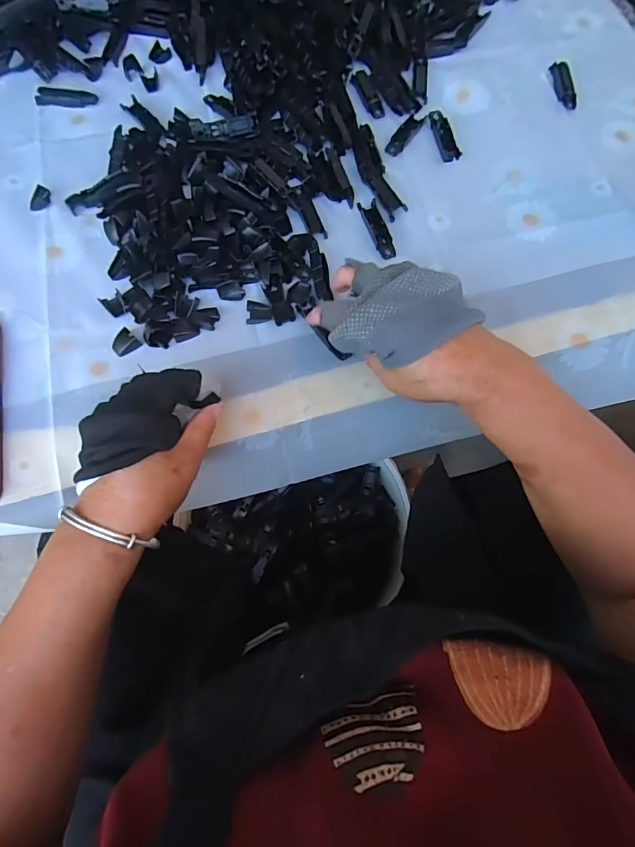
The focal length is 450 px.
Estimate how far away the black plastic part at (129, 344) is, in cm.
39.1
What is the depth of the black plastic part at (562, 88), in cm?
47.5
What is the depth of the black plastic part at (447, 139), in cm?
45.7
